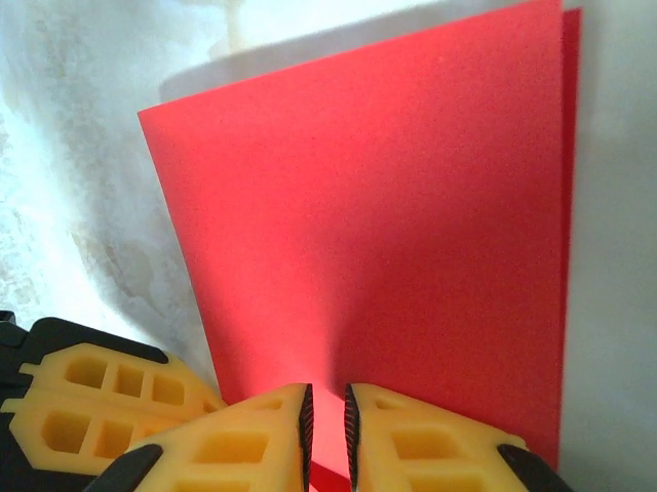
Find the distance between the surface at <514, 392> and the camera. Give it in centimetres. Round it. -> 7cm.
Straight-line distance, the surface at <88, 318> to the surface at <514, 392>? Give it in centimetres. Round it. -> 22cm.
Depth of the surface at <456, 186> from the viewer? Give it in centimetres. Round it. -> 6cm.
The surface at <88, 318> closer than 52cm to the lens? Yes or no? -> Yes.
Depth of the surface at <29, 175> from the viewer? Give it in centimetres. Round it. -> 21cm.
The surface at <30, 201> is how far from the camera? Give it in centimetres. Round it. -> 22cm.
